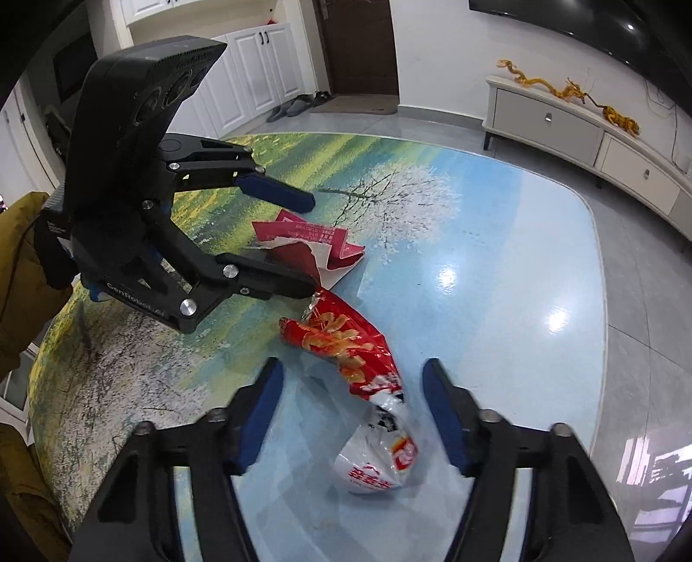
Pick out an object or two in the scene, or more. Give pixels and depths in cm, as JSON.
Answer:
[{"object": "red snack bag", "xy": [346, 346], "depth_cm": 11.8}]

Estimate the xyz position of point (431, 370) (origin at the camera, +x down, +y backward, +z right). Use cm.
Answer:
(3.1, -10.2, 3.3)

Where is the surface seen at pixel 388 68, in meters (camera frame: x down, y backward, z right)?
(-1.929, -1.658, 0.312)

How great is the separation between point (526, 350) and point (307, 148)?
1.015ft

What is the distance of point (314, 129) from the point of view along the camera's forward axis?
5.051 ft

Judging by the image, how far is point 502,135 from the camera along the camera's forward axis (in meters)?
1.03

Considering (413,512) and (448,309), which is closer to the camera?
(413,512)

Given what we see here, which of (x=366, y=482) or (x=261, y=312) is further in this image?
(x=261, y=312)

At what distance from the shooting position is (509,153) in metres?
1.10

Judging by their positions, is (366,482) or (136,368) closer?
(366,482)

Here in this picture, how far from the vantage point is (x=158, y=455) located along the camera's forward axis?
0.05m

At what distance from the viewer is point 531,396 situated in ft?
0.35

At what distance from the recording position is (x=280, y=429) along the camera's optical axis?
118 millimetres

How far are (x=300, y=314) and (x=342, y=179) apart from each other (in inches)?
5.70

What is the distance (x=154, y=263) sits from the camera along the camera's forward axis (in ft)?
0.30

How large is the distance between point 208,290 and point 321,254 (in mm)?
61

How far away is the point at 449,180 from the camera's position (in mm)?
214
